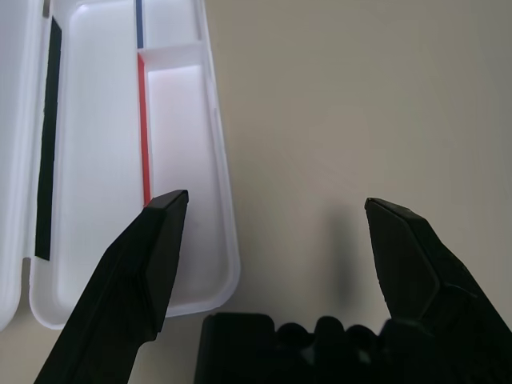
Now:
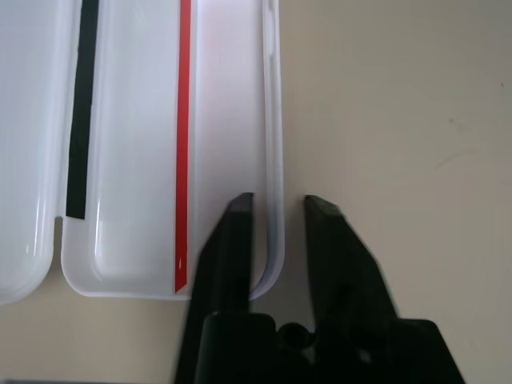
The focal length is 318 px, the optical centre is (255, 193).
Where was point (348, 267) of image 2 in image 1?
on the gripper
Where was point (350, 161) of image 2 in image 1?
hidden
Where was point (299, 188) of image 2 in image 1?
hidden
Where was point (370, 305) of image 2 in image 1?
on the gripper
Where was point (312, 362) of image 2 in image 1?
on the gripper
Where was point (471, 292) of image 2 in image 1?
out of view
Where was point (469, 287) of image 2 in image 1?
out of view
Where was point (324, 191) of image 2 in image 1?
hidden
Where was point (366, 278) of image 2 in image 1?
on the gripper
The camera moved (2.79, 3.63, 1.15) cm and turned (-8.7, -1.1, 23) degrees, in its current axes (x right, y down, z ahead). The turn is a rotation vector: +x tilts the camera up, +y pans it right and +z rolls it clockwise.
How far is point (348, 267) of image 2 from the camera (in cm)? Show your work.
Same point in image 1: it moves with the camera, so can't triangulate
Estimated depth ≈ 8.0 cm
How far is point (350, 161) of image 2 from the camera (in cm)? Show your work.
Same point in image 1: hidden, so can't triangulate
Estimated depth ≈ 12.3 cm
